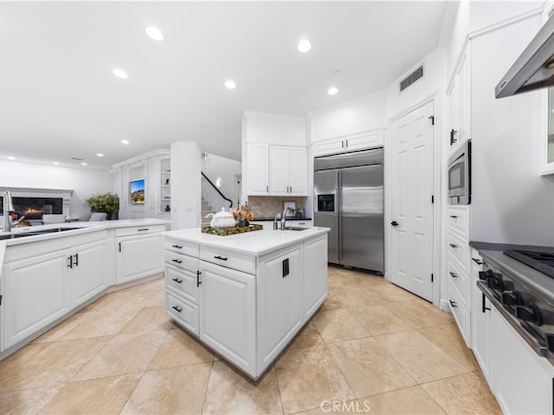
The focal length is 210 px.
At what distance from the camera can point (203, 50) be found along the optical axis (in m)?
2.14

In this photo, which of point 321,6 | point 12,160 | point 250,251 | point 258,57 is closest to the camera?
point 250,251

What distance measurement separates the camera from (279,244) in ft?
4.63

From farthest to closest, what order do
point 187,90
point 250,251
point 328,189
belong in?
1. point 328,189
2. point 187,90
3. point 250,251

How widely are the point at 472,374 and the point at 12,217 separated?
4.29 metres

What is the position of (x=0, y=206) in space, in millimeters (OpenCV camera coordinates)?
(-3387, -17, 2659)

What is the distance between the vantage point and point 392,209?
110 inches

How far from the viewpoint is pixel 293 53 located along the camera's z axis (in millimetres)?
2187

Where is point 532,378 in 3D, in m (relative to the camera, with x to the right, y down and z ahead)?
(0.96, 0.65, 0.74)

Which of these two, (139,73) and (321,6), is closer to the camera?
(321,6)

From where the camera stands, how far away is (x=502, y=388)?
946mm

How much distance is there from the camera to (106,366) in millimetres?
1506

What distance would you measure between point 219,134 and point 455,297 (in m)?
4.78

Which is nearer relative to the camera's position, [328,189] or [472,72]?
[472,72]

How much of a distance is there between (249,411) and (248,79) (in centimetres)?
314

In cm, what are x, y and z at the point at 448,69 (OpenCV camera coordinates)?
(173, -139, 201)

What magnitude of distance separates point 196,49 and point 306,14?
1140mm

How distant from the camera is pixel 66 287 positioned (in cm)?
209

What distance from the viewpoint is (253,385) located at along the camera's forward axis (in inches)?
51.5

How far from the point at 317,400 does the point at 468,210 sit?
160 cm

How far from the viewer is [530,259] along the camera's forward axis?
35.7 inches

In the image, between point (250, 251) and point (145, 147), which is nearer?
point (250, 251)

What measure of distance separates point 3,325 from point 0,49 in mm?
2562
